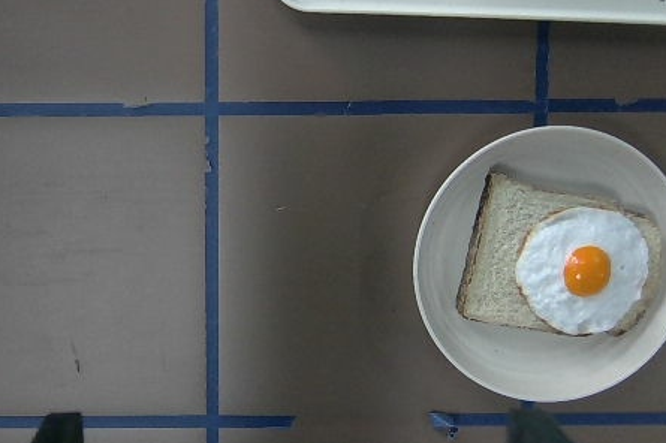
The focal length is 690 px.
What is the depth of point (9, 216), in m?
0.519
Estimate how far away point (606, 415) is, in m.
0.532
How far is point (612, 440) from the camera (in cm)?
53.4
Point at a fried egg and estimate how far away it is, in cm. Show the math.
Position in the image: (584, 256)
Edges: (515, 270), (647, 270)
Size in pixels = 647 - 515 = 132 px
True size: about 9.5 cm
Distance from the camera = focal length * true size / size in pixels = 690 * 9.5 / 132 = 49.7 cm
